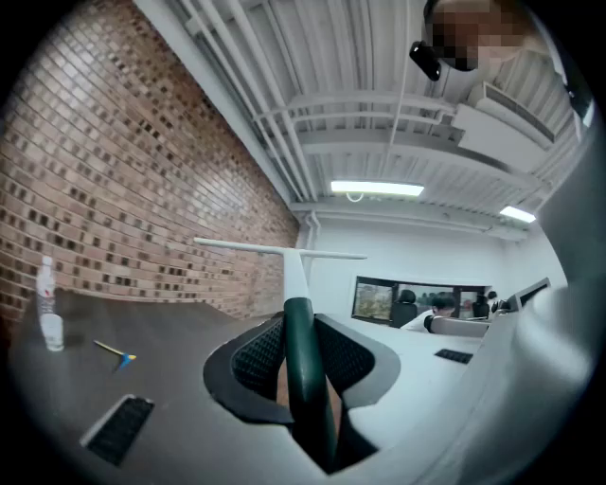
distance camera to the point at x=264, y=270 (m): 3.0
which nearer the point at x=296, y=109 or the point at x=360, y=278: point at x=296, y=109
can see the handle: True.
